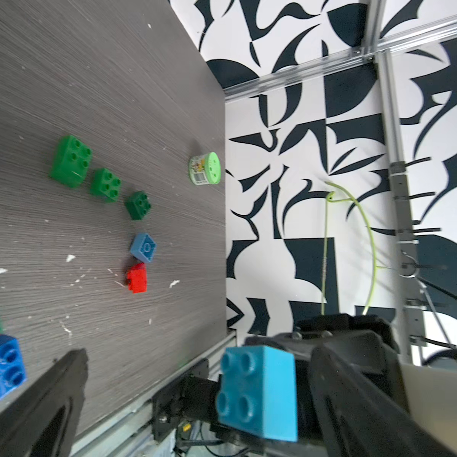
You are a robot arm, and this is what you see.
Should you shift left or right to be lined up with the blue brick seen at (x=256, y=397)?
right

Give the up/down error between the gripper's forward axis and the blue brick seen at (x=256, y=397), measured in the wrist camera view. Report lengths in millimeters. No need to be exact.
21 down

